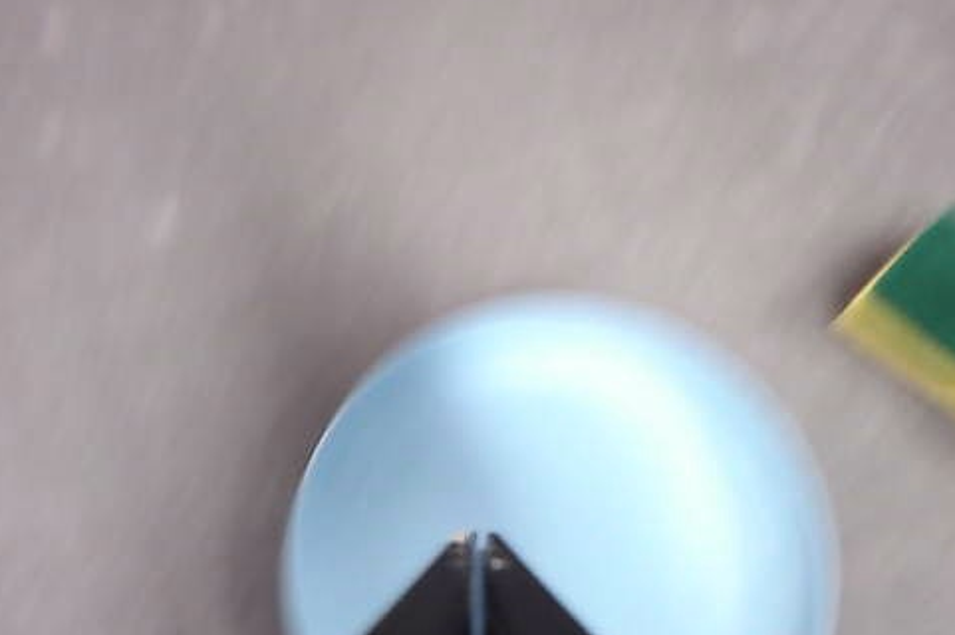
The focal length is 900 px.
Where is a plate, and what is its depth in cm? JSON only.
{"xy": [574, 425], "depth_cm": 38.1}
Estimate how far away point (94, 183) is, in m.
0.444
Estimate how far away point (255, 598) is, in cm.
35.0
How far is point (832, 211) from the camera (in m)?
0.442
